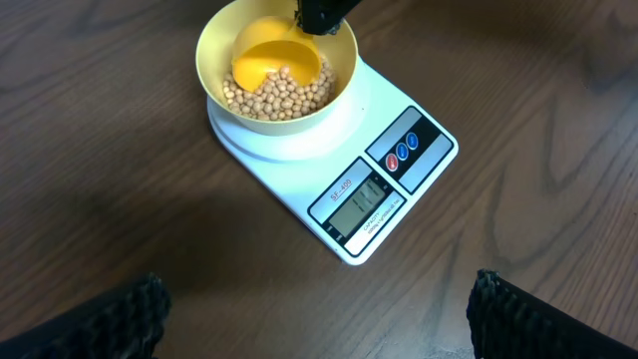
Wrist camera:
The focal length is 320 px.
range to the surface at [227, 276] (cm) = 25.7
line length the surface at [69, 178] to the surface at [302, 341] (cm) = 24.3
lens-to-surface at [332, 241] distance (cm) = 25.5
lens-to-surface at [302, 341] distance (cm) = 24.2
the surface at [256, 275] depth estimate (cm) = 25.8
distance camera to the surface at [69, 178] (cm) = 28.0
nearer the camera, the surface at [386, 116] or the surface at [176, 293] = surface at [176, 293]
distance between the surface at [227, 276] and the surface at [256, 275] (cm) = 2.3
